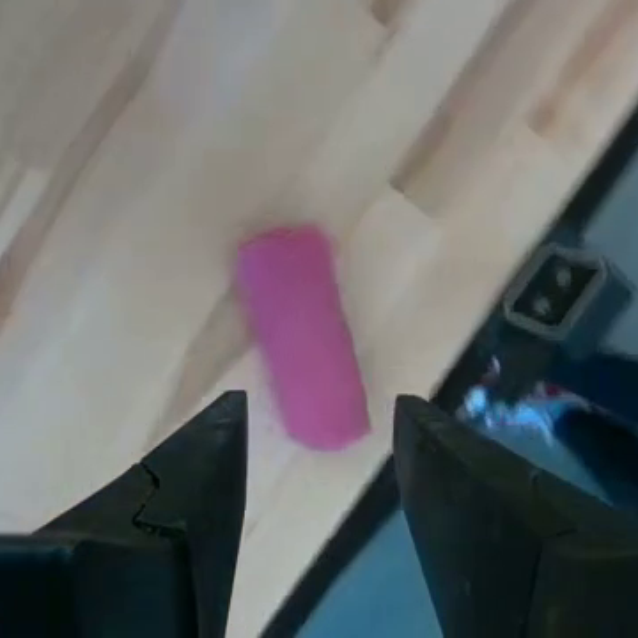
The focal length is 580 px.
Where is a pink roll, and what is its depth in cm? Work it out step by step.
Position in the image: (300, 337)
Endpoints: (258, 349), (350, 328)
Apparent span = sqrt((350 - 258)^2 + (349 - 328)^2) = 94 px
Real span ≈ 4.5 cm
Distance = focal length * real span / apparent span = 580 * 4.5 / 94 = 27.8 cm
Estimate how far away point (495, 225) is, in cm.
31.1
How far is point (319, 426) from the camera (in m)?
0.274
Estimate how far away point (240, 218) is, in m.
0.277
